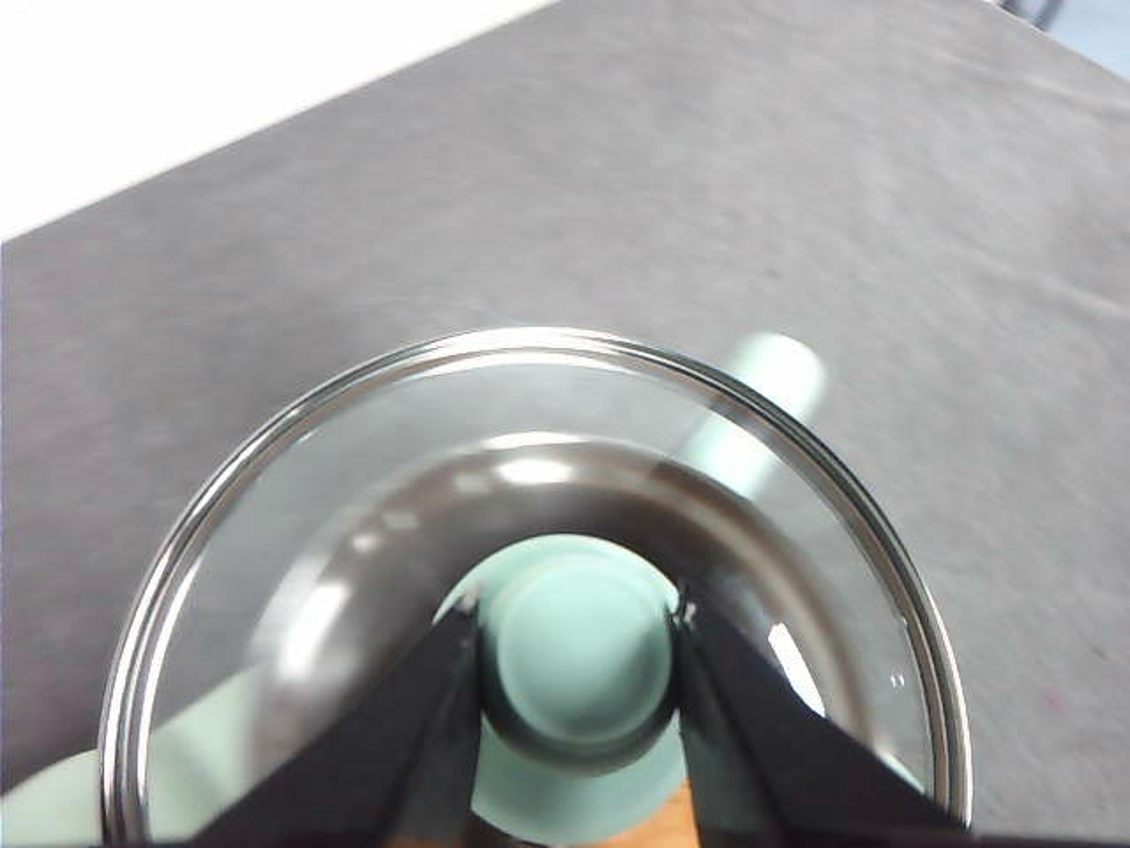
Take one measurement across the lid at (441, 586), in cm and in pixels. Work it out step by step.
True size ≈ 15.1 cm
Opposite edges: (142, 586), (924, 586)
Size in the image = 924 - 142 = 782 px
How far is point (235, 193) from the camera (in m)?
0.48
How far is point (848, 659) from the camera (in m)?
0.17
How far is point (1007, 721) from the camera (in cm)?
34.6
